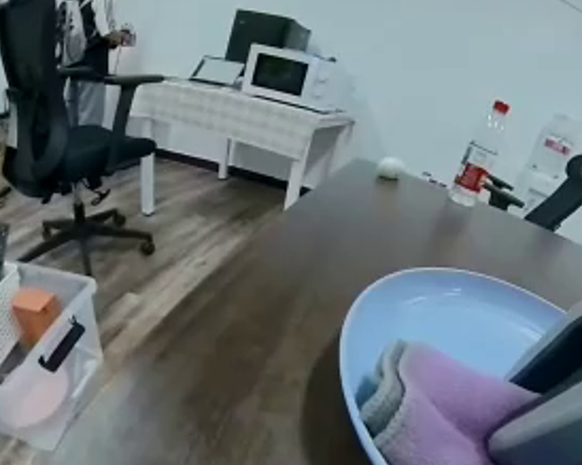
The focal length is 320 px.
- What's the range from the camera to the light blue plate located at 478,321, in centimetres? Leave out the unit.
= 23
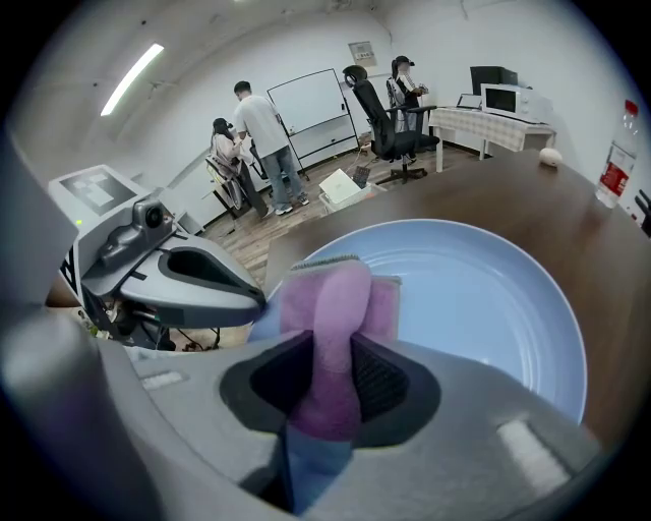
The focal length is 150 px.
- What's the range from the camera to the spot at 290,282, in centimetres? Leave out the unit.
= 13
